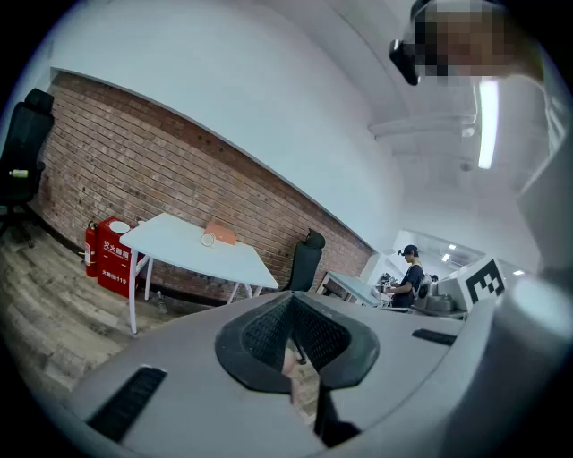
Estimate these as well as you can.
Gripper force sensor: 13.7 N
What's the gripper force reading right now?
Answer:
The gripper force sensor reads 13.7 N.
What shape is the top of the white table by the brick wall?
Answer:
The tabletop is rectangular.
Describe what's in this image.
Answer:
A wide fisheye view of a room with a brick wall, white tables, black chairs, a red fire extinguisher beside a red box, and people in caps on the right, with dark gripper jaws in front.
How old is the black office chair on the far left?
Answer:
I can't tell the chair's age from a photo.
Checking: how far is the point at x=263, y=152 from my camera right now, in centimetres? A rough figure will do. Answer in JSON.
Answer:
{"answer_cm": 91}
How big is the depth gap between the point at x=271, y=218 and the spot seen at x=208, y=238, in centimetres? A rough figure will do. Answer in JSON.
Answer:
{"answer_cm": 51}
